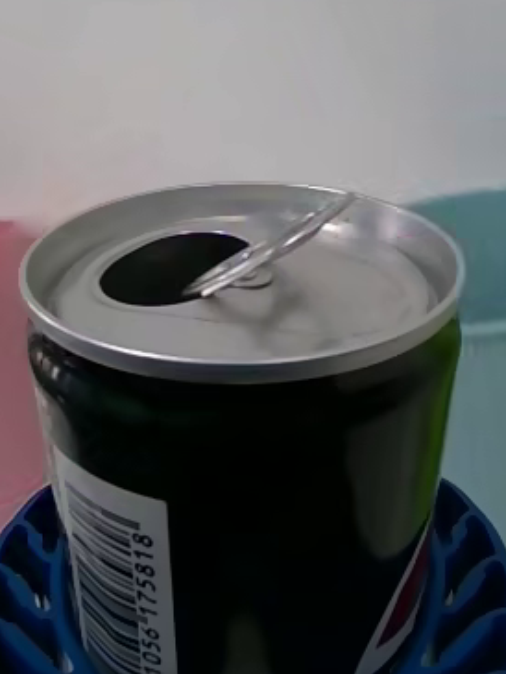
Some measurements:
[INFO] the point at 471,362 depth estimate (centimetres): 26.6
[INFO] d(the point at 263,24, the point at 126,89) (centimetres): 12.1
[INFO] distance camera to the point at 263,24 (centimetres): 41.4
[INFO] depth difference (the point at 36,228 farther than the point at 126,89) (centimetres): 12.1
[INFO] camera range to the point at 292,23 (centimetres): 40.4
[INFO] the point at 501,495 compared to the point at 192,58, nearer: point at 501,495
